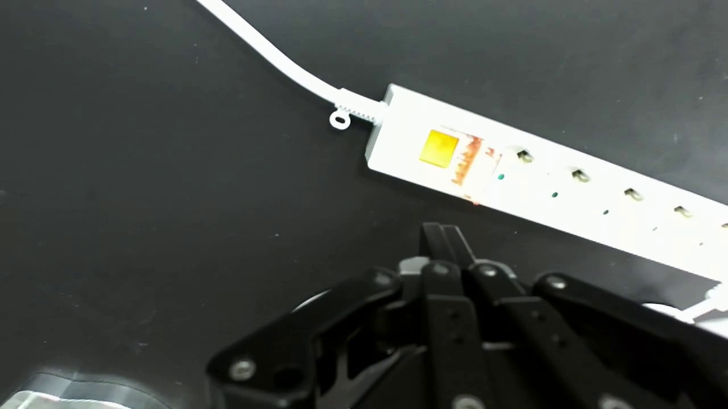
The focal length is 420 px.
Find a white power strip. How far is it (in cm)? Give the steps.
Location: (443, 148)
Edges: (542, 223), (569, 148)
Span in the image = √((569 − 542)² + (223 − 148)²) = 80 px
Real span ≈ 5.3 cm
Depth = focal length × real span ÷ span in the image = 420 × 5.3 ÷ 80 = 27.8 cm
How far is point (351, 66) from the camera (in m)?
0.27
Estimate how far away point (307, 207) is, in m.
0.31
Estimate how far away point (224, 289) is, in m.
0.34
